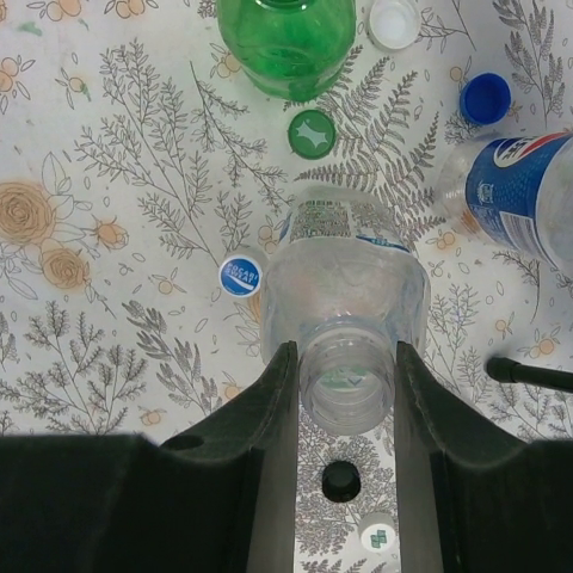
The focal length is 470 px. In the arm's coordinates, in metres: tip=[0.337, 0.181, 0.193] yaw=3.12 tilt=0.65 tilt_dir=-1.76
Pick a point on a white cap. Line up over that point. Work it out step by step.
White cap: pixel (394, 18)
Spot straight below the gripper: (351, 352)
Gap right in the image ~ 0.044 m
Gap up in the image ~ 0.148 m
Image right, in the arm's axes = (cos(yaw), sin(yaw)) = (cos(3.12), sin(3.12)) = (-1.000, 0.022)
Image up, in the arm's axes = (-sin(yaw), cos(yaw)) = (-0.022, -1.000)
Move = gap right * image right + gap up * image up = 0.044 * (-1.000, 0.022) + 0.148 * (-0.022, -1.000) = (-0.047, -0.147) m
New position = tip + move = (0.337, 0.181) + (-0.047, -0.147) = (0.290, 0.034) m
Distance to move = sqrt((-0.047)**2 + (-0.147)**2) = 0.154 m
Lined up already (within 0.02 m)? 0.154 >= 0.02, so no
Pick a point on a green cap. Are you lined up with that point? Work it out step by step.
Green cap: pixel (312, 131)
Spot straight below the gripper: (351, 352)
Gap right in the image ~ -0.007 m
Gap up in the image ~ 0.082 m
Image right, in the arm's axes = (cos(yaw), sin(yaw)) = (cos(3.12), sin(3.12)) = (-1.000, 0.022)
Image up, in the arm's axes = (-sin(yaw), cos(yaw)) = (-0.022, -1.000)
Move = gap right * image right + gap up * image up = -0.007 * (-1.000, 0.022) + 0.082 * (-0.022, -1.000) = (0.005, -0.082) m
New position = tip + move = (0.337, 0.181) + (0.005, -0.082) = (0.342, 0.099) m
Distance to move = sqrt(0.005**2 + (-0.082)**2) = 0.082 m
Lined up (within 0.02 m)? 0.082 >= 0.02, so no
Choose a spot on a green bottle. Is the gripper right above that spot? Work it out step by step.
Green bottle: pixel (290, 44)
Spot straight below the gripper: (351, 352)
Gap right in the image ~ -0.017 m
Gap up in the image ~ 0.104 m
Image right, in the arm's axes = (cos(yaw), sin(yaw)) = (cos(3.12), sin(3.12)) = (-1.000, 0.022)
Image up, in the arm's axes = (-sin(yaw), cos(yaw)) = (-0.022, -1.000)
Move = gap right * image right + gap up * image up = -0.017 * (-1.000, 0.022) + 0.104 * (-0.022, -1.000) = (0.015, -0.104) m
New position = tip + move = (0.337, 0.181) + (0.015, -0.104) = (0.352, 0.077) m
Distance to move = sqrt(0.015**2 + (-0.104)**2) = 0.105 m
Lined up (within 0.02 m)? 0.105 >= 0.02, so no
